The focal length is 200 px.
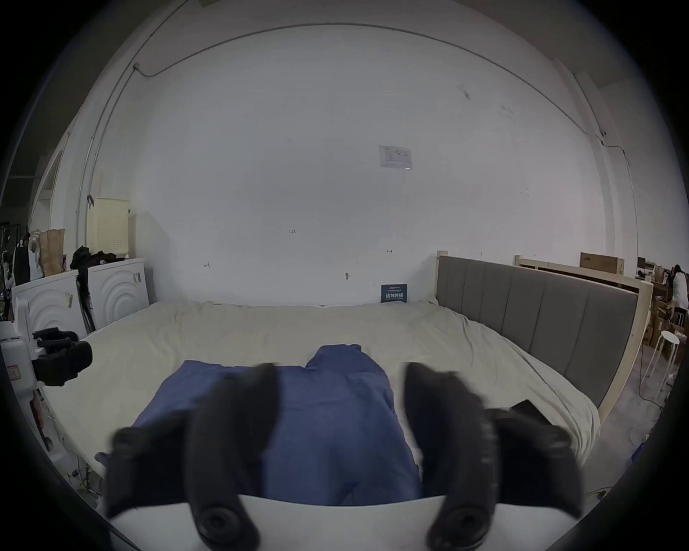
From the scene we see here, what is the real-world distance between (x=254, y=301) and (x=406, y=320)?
949 millimetres

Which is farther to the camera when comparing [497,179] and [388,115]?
[497,179]

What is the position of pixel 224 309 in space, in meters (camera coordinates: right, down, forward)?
(-0.726, 0.198, 1.084)

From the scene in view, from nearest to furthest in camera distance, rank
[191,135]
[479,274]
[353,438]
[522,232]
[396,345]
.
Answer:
[353,438] < [396,345] < [479,274] < [191,135] < [522,232]

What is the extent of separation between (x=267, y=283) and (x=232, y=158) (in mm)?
915

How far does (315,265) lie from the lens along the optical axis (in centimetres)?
125.3

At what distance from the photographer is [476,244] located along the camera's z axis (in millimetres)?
1285

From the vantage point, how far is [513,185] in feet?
4.005

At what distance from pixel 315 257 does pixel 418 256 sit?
2.176 ft

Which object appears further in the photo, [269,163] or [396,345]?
[269,163]

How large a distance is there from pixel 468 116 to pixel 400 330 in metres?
1.743

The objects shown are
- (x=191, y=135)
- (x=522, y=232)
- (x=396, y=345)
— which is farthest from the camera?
(x=522, y=232)

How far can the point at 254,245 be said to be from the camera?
3.985 ft

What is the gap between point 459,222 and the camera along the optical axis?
1.256 metres

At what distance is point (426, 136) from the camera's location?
1.149m

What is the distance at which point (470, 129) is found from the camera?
1138mm

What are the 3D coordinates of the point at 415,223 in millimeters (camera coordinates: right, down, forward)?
(456, -341, 1245)

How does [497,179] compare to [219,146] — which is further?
[497,179]

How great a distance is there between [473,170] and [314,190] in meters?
1.179

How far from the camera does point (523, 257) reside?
52.04 inches

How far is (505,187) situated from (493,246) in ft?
1.740

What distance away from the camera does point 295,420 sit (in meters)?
0.367

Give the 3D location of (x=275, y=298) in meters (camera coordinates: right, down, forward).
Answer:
(-0.449, 0.148, 1.267)
